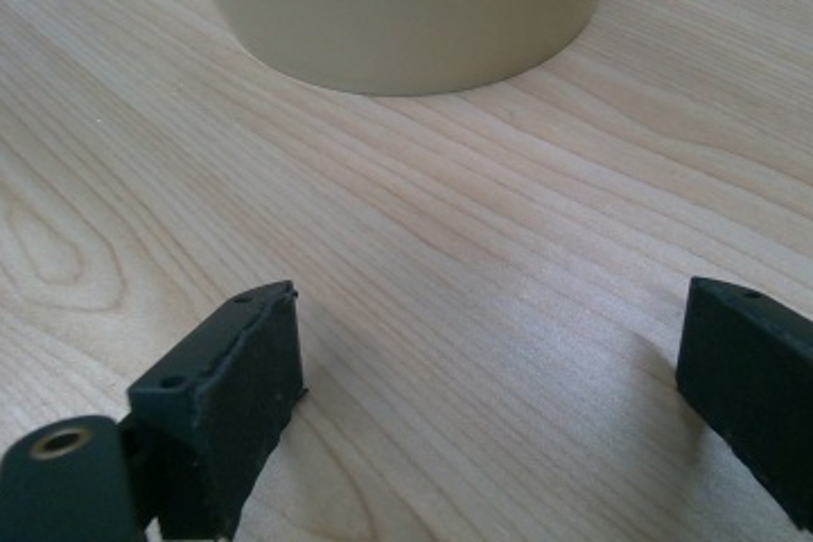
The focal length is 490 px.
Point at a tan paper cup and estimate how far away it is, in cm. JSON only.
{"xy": [405, 48], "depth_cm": 12.8}
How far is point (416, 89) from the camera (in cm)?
13.9
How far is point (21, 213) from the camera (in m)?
0.12
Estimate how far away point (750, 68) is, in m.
0.15
